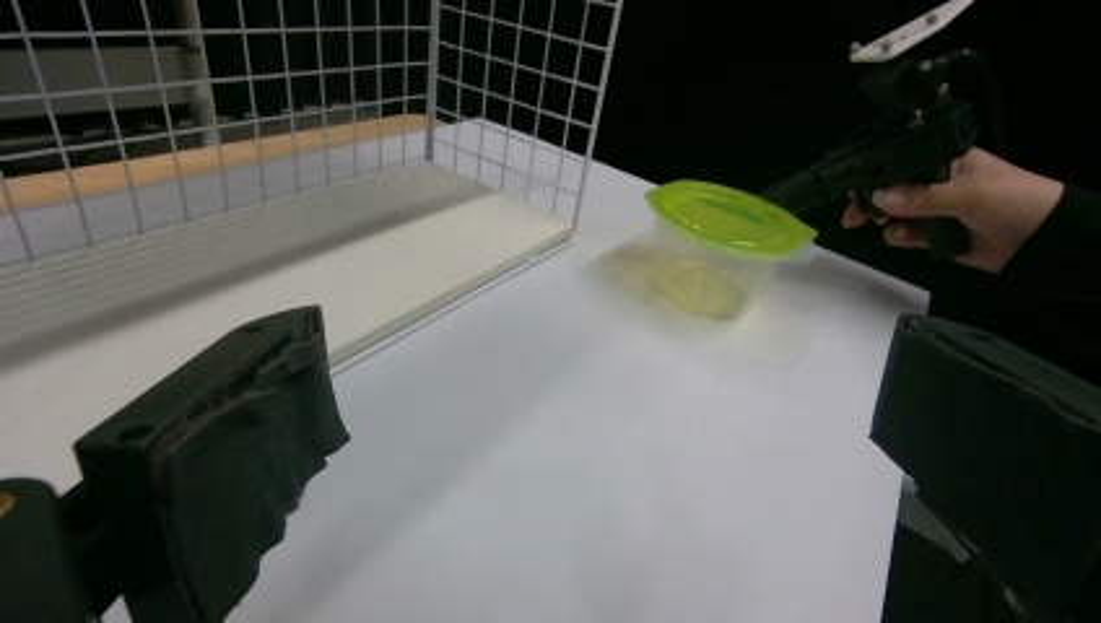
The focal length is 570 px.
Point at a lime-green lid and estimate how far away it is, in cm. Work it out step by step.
Pixel: (743, 227)
Edge pixels: (647, 193), (803, 245)
Apparent size = √((803 - 647)² + (245 - 193)²) = 164 px
Physical size ≈ 10.5 cm
Distance from the camera = focal length · physical size / apparent size = 570 · 10.5 / 164 = 36.5 cm
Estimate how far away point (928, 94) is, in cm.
35.9
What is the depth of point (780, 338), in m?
0.377
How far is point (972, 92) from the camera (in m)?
0.373
